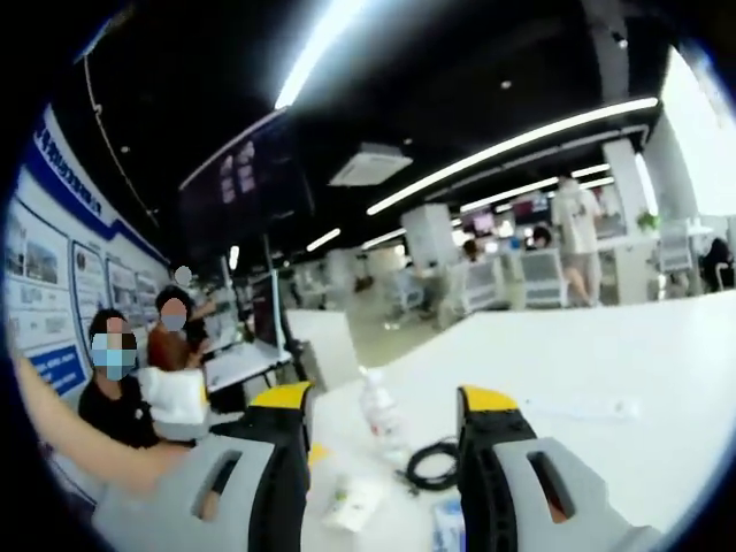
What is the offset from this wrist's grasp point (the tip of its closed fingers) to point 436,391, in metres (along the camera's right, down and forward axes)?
(0.130, 0.221, 0.424)

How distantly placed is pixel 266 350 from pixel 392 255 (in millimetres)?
5087

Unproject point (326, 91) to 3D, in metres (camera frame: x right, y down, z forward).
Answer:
(-0.536, -1.891, 1.842)

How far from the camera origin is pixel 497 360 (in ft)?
1.990

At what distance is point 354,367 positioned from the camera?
2164mm

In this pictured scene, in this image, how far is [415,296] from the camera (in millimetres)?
3939

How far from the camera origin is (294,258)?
525.2cm

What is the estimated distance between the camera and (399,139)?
3035 mm

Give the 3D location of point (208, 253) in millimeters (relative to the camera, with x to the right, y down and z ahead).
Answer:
(-627, -100, 729)

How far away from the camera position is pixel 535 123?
264.5 centimetres

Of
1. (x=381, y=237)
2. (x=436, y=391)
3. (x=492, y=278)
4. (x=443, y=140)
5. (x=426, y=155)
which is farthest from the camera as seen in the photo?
(x=381, y=237)

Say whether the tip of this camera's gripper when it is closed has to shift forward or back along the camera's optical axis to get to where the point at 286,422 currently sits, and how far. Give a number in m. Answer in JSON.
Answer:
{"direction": "back", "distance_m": 0.059}

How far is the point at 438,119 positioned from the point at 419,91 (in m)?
0.675

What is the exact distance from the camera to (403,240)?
585.1cm

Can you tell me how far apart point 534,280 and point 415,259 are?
3758 mm

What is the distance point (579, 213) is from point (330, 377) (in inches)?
110.02

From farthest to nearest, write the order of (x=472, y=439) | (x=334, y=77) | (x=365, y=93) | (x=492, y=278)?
(x=492, y=278) > (x=365, y=93) > (x=334, y=77) > (x=472, y=439)

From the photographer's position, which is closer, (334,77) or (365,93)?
(334,77)

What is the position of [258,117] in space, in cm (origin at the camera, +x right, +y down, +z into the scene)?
(-121.2, -162.6, 179.9)

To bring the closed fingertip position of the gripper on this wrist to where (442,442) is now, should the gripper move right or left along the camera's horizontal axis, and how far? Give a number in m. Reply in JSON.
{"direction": "right", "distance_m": 0.100}

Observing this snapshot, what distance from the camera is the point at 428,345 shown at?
2.936ft

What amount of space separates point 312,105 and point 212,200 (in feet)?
6.742

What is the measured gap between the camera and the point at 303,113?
6.846ft

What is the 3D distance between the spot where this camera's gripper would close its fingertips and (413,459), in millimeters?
318

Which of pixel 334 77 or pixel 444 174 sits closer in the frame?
pixel 334 77

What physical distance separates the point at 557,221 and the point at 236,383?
2.769 metres
